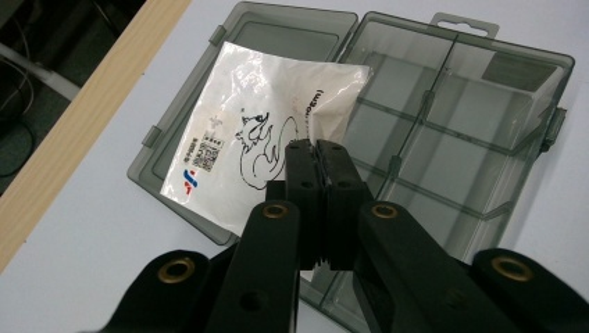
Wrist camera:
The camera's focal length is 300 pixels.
How far is point 222,128 from me, looking through this camera? [cm] No need to be exact.
Answer:
11
Depth of point 267,236 from the viewer? [cm] No need to be exact.
Answer:
7
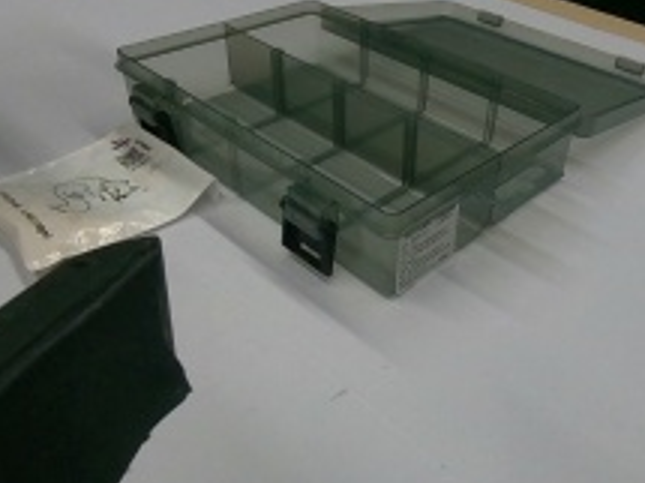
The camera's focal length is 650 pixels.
How far is point 424,331 from me, looking through this camera? [cm] No need to be exact.
Answer:
24
Depth of point 424,280 from the viewer? [cm] No need to be exact.
Answer:
26
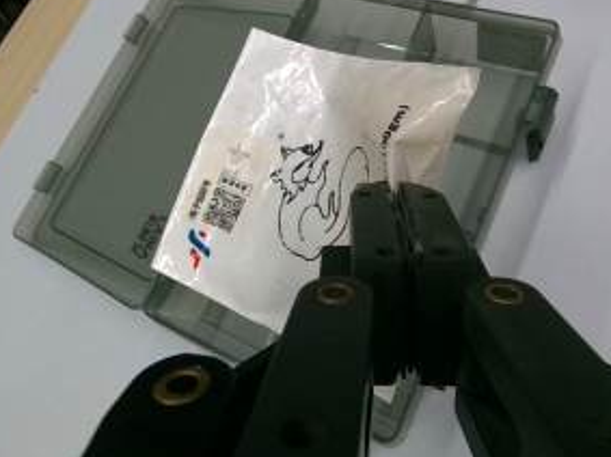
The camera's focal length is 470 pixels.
How far is point 225,151 from me, looking through this camera? [cm] No need to be exact.
Answer:
12
Depth of point 115,361 from the viewer? [cm] No need to be exact.
Answer:
27
